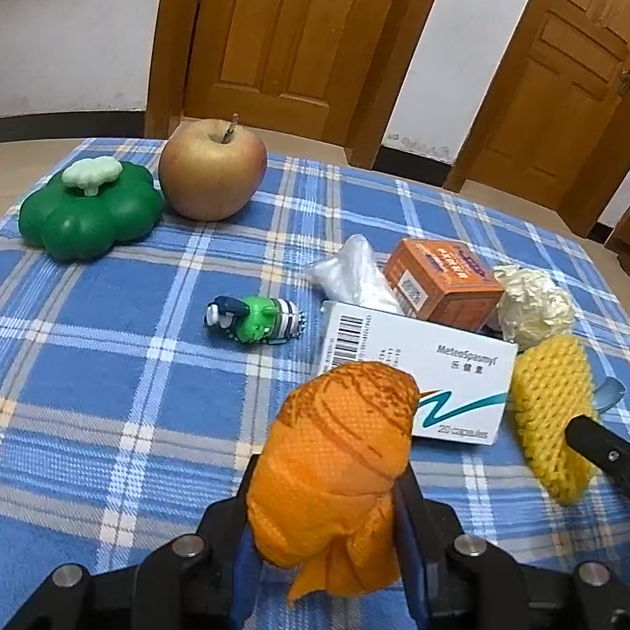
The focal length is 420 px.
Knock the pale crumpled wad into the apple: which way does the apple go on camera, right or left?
left
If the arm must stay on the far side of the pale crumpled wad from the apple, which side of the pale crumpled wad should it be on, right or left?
right
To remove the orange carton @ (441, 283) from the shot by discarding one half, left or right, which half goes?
right
